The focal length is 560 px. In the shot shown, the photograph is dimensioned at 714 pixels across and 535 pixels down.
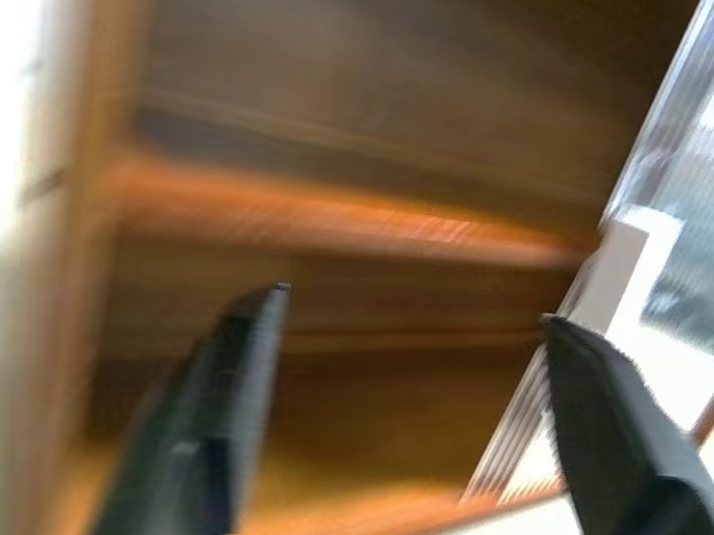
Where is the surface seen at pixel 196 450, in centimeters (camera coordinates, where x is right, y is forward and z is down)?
(-2.1, 7.2, 2.4)

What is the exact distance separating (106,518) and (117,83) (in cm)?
9.3

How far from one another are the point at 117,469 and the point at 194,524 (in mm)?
14

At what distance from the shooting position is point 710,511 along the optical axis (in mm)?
72

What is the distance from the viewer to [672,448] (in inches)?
3.08

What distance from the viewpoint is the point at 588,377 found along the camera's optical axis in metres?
0.092

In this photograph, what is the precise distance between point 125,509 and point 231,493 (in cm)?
2.0

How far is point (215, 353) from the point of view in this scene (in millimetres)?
88

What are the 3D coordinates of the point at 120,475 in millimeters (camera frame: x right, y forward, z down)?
(-29, 68, 25)

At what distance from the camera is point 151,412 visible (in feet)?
0.255

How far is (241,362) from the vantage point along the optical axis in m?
0.086

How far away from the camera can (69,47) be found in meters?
0.110

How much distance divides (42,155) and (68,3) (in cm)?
3.7

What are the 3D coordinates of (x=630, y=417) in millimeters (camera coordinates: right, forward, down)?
(41, 81, 23)

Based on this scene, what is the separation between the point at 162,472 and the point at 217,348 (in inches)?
0.97

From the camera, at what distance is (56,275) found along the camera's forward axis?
13.4cm

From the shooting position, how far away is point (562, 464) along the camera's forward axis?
0.100m
